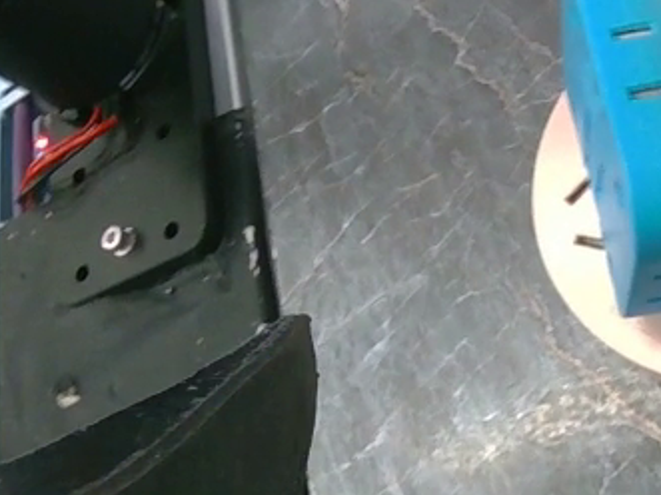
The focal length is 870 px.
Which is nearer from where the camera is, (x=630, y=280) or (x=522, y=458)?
(x=630, y=280)

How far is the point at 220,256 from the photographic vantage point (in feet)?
0.992

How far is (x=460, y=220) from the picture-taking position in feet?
0.833

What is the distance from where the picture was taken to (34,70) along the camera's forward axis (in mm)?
318

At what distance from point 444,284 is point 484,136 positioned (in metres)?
0.047

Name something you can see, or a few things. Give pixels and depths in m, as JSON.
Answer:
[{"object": "black base rail", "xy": [126, 232], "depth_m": 0.318}]

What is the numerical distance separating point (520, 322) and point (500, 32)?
0.094 meters

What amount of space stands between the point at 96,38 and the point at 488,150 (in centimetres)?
14.5

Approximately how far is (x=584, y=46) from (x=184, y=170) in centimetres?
18.7

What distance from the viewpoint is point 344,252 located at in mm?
276

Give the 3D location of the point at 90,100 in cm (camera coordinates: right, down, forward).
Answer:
(-8.3, -5.3, 33.6)

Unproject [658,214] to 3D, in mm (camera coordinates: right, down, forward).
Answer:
(54, -5, 136)

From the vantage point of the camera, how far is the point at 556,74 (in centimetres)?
24.9

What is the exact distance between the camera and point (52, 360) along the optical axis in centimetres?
32.9

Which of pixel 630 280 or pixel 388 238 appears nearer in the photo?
pixel 630 280

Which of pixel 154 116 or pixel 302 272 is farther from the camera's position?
pixel 154 116

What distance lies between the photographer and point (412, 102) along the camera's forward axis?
0.912ft

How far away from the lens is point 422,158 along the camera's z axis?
0.880ft
